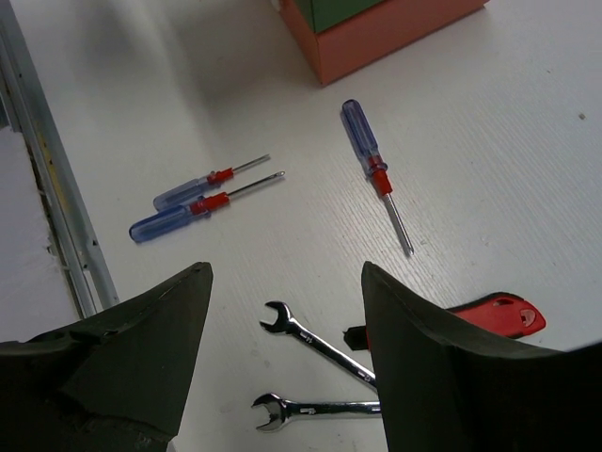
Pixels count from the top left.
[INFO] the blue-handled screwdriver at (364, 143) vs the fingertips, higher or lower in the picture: higher
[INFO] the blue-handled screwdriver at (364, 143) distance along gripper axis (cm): 20.8
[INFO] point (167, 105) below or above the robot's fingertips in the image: above
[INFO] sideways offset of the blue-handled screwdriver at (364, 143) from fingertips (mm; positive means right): 66
